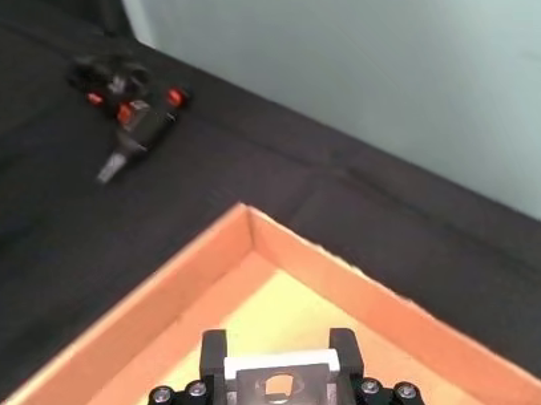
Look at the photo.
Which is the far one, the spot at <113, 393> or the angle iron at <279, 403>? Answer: spot at <113, 393>
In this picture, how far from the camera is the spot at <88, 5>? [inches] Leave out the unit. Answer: 35.2
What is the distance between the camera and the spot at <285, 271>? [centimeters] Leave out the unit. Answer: 33.0
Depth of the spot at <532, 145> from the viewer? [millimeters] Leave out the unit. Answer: 628
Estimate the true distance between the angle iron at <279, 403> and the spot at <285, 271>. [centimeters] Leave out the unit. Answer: 17.5
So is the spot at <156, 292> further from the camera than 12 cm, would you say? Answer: yes
